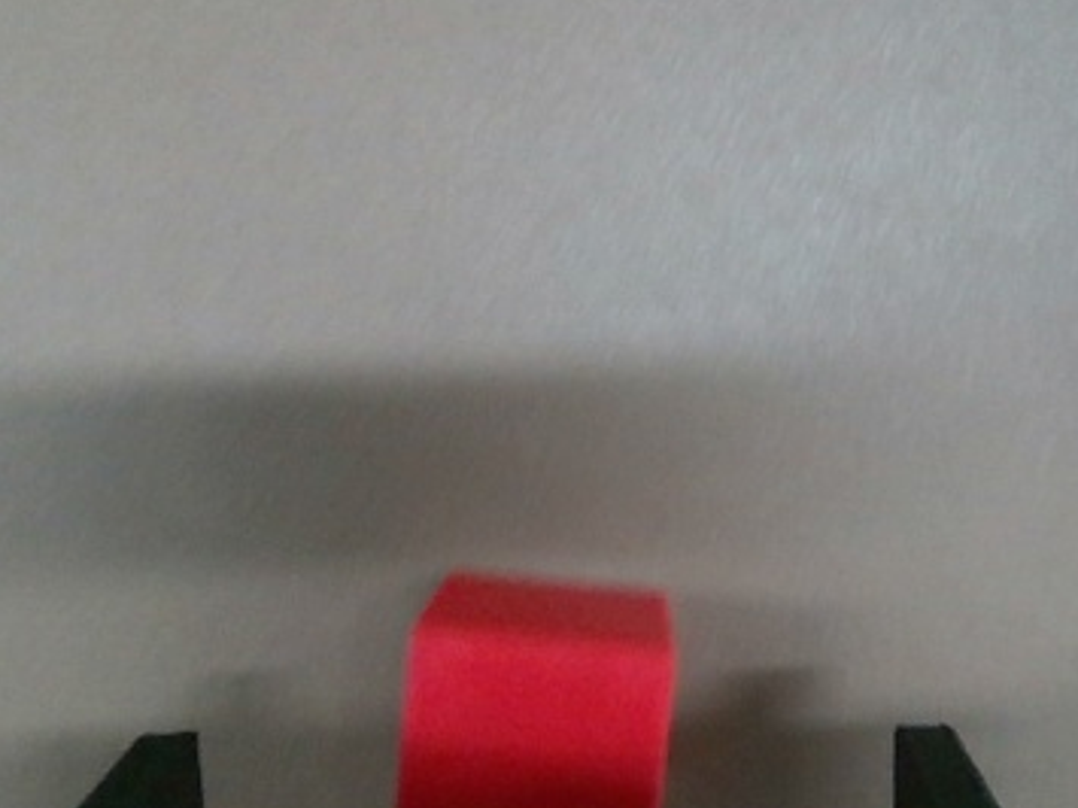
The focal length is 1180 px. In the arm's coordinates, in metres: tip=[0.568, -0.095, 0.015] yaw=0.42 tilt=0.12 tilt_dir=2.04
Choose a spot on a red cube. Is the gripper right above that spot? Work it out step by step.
Red cube: pixel (535, 739)
Spot straight below the gripper: (549, 751)
Offset right in the picture ≈ -0.001 m
Offset up in the picture ≈ 0.006 m
Picture right, in the arm's axes = (cos(yaw), sin(yaw)) = (cos(0.42), sin(0.42)) = (0.913, 0.408)
Picture up, in the arm's axes = (-sin(yaw), cos(yaw)) = (-0.408, 0.913)
Move = offset right · picture right + offset up · picture up = -0.001 · (0.913, 0.408) + 0.006 · (-0.408, 0.913) = (-0.003, 0.005) m
Goal = tip + move = (0.568, -0.095) + (-0.003, 0.005) = (0.565, -0.090) m
Distance to move = √((-0.003)² + 0.005²) = 0.006 m
Lined up (within 0.02 m)? 0.006 < 0.02, so yes
